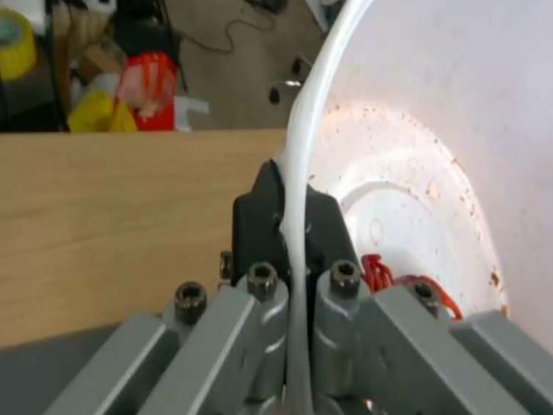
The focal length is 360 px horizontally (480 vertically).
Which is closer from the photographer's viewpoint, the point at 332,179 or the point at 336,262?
the point at 336,262

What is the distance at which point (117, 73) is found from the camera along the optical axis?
151.6 centimetres

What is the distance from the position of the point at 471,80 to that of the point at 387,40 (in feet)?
0.200

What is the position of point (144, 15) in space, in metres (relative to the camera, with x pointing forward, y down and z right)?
(1.874, -0.790, -0.725)

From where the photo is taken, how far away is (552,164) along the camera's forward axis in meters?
0.214

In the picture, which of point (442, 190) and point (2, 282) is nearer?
point (442, 190)

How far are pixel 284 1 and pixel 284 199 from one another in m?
2.989

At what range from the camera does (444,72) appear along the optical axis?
0.686 feet

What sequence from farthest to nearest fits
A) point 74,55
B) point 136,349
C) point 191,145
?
point 74,55 → point 191,145 → point 136,349

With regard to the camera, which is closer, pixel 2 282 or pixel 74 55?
pixel 2 282

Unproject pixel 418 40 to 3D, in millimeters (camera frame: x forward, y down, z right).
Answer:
(193, -67, 75)

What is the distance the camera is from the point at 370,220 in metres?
0.203

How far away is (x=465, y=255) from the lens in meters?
0.226

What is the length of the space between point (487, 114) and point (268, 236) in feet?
0.564

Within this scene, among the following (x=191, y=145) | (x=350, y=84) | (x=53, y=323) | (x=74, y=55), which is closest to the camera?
(x=350, y=84)

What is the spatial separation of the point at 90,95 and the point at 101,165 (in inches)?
34.53

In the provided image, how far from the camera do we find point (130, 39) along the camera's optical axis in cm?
170.8

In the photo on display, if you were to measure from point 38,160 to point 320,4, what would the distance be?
1.671 m

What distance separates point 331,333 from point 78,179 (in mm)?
501

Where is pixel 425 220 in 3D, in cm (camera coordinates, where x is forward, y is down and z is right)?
(21.8, 0.5, 8.8)

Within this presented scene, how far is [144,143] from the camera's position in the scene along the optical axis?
0.577m

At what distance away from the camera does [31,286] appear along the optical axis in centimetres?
40.0

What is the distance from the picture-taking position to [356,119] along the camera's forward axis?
0.204m
